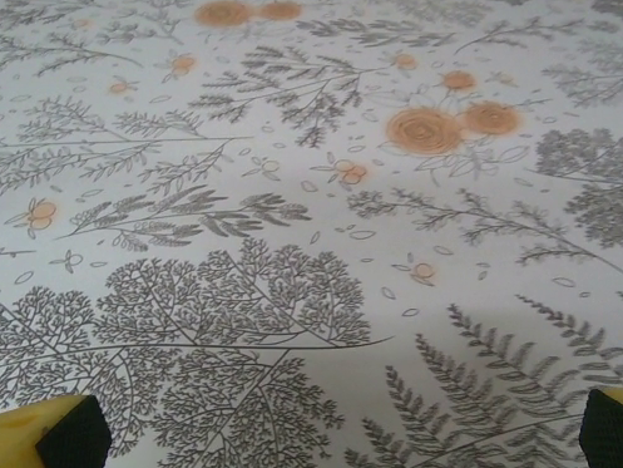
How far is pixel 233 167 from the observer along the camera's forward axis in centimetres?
24.9

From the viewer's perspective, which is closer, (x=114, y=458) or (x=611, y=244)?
(x=114, y=458)

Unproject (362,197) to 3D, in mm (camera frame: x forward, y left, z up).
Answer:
(234, -25, 17)

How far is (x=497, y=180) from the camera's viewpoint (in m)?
0.24

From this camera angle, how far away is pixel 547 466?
6.11 inches

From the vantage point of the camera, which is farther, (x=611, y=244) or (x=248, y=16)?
(x=248, y=16)

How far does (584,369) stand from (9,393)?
0.21 m

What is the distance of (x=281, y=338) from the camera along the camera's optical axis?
188 mm

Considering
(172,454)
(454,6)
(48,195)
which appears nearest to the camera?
(172,454)

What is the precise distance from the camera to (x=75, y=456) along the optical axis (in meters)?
0.09

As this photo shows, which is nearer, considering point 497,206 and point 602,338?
point 602,338

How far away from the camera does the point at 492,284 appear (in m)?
0.20

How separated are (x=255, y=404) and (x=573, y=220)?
0.17m

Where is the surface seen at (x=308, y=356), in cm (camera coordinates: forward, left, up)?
(18.3, 0.1, -4.6)

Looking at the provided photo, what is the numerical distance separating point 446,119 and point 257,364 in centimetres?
17.2

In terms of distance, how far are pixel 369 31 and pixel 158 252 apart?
0.22 metres

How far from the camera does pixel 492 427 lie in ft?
0.54

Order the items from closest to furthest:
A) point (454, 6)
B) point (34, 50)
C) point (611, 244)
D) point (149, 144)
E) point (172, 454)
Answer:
1. point (172, 454)
2. point (611, 244)
3. point (149, 144)
4. point (34, 50)
5. point (454, 6)

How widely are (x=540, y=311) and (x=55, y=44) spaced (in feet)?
1.09

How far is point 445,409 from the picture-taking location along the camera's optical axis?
0.17 meters

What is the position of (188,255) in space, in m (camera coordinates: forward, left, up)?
(0.215, 0.053, -0.009)

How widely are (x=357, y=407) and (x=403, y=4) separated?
0.991ft

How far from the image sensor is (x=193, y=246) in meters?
0.22
